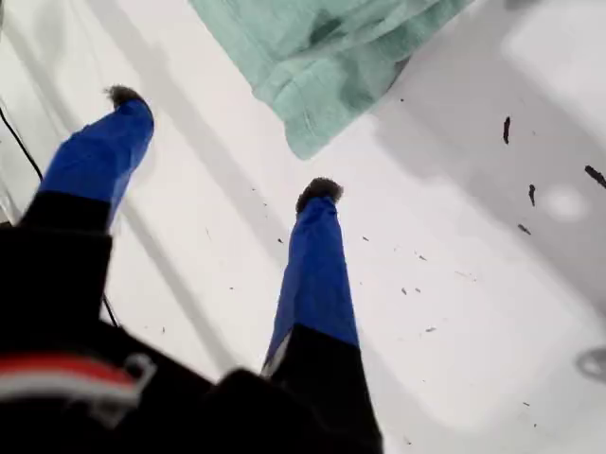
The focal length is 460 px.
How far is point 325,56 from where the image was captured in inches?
9.43

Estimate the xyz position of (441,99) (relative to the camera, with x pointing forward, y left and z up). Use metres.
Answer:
(0.219, -0.067, 0.060)

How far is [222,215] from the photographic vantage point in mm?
354

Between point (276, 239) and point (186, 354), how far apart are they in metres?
0.212

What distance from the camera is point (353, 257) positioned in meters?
0.290

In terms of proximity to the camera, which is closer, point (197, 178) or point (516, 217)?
point (516, 217)

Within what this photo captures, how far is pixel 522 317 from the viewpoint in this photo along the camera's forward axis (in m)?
0.239

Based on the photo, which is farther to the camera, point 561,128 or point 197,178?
point 197,178

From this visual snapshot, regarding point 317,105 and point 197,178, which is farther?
point 197,178

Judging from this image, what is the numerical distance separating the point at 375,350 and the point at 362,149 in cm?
13.8

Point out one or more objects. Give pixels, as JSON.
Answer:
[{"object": "tshirt", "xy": [322, 48]}]

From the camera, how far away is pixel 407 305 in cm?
28.0

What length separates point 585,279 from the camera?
8.40 inches

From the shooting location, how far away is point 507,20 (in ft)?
0.621

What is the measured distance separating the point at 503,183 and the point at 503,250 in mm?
35

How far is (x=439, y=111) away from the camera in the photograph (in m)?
0.222

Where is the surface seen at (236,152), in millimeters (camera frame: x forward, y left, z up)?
(317, 43, 51)

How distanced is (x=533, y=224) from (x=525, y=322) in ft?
0.181
